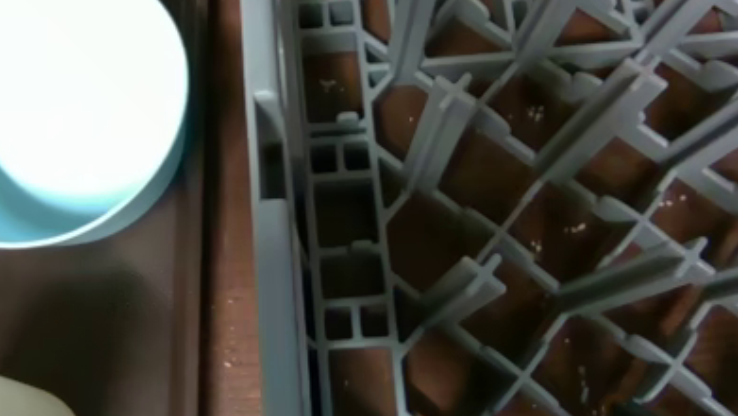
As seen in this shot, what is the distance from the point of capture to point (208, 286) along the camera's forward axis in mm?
247

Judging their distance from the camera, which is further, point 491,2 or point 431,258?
point 491,2

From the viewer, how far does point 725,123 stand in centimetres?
23.5

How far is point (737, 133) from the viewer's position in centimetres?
23.2

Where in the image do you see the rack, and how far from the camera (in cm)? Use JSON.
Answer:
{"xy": [536, 180], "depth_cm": 26.0}

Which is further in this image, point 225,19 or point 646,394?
point 225,19

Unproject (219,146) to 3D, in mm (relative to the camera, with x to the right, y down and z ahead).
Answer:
(-66, -27, 266)

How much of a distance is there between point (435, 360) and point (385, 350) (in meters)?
0.021

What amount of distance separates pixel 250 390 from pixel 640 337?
0.152 m

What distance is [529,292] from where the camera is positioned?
0.827 feet

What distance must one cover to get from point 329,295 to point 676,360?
0.428 ft

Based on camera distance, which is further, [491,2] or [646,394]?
[491,2]

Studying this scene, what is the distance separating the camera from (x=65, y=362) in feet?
0.763

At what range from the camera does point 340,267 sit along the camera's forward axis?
24.4 centimetres

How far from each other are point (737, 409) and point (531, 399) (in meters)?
0.075

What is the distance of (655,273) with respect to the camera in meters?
0.190

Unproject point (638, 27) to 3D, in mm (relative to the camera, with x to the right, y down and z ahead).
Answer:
(113, -76, 281)

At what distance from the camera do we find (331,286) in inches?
9.52
